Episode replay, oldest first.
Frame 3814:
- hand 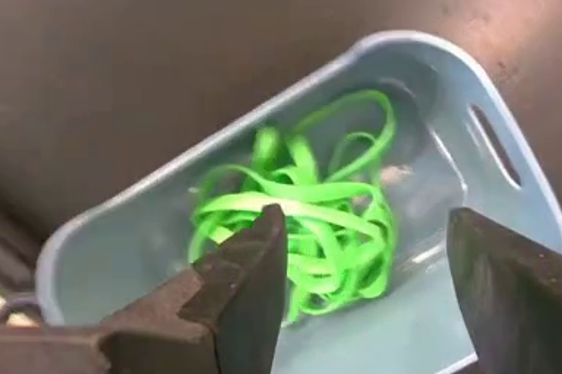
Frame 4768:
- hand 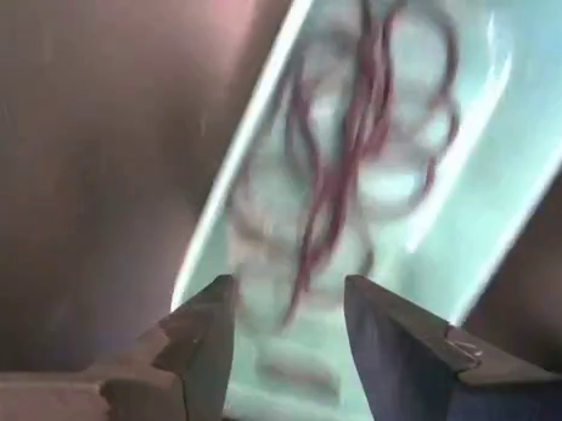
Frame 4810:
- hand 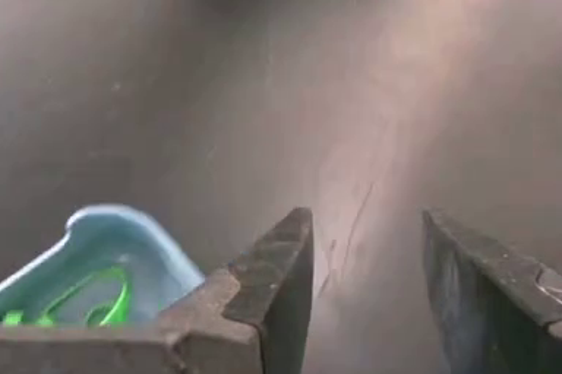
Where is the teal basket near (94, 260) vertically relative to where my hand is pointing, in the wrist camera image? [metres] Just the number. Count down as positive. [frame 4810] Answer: +0.07
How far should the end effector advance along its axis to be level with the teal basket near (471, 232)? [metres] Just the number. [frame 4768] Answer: 0.06
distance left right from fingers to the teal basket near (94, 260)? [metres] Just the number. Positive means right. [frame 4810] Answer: -0.12
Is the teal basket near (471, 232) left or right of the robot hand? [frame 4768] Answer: right
